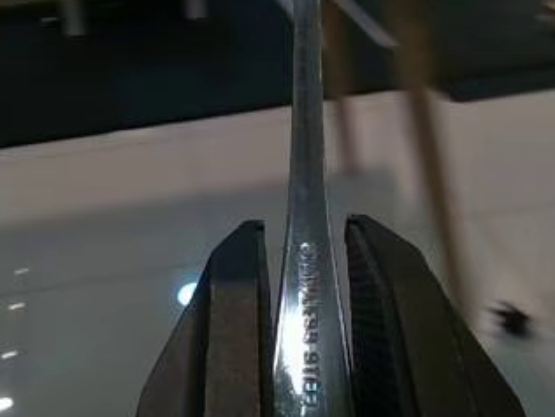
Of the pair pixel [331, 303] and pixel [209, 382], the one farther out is pixel [331, 303].
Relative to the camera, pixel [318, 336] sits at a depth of 3.7 in.
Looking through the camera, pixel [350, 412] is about 3.3 in away.
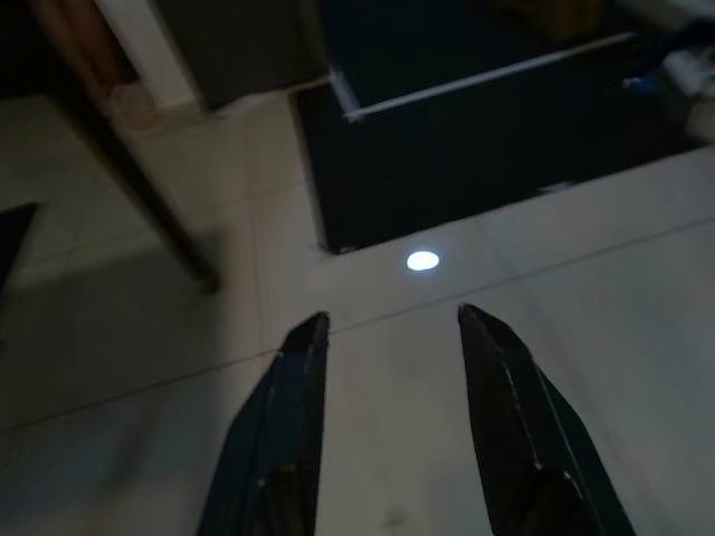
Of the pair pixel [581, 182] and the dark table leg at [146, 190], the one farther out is pixel [581, 182].
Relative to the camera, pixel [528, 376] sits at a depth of 3.2 in.
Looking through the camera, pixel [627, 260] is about 36.4 in away.
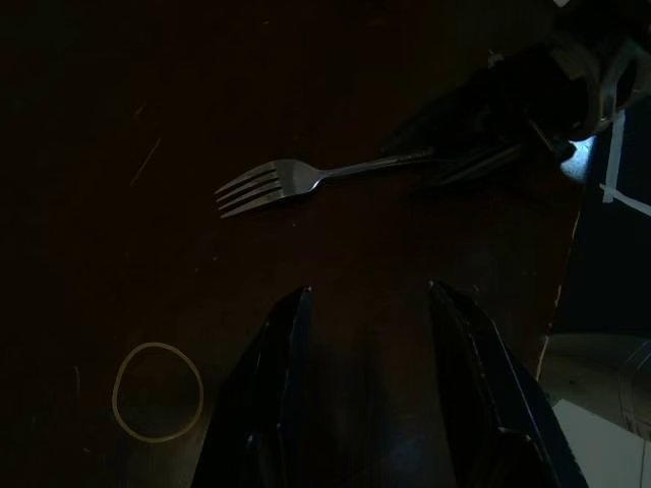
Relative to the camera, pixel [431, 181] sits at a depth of 10.2 in.
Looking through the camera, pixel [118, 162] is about 10.0 in away.
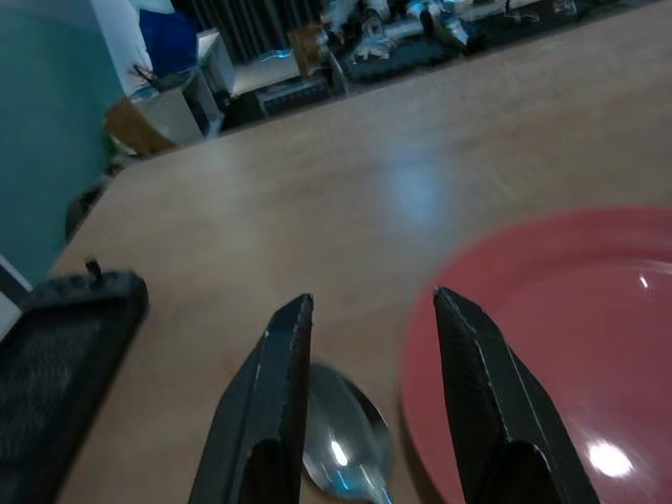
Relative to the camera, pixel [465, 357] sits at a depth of 3.3 in.
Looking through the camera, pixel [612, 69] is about 16.9 in away.
